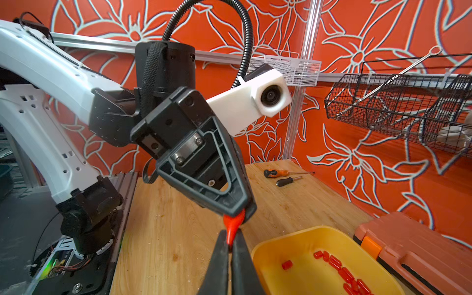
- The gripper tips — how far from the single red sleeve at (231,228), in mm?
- 7mm, roughly.
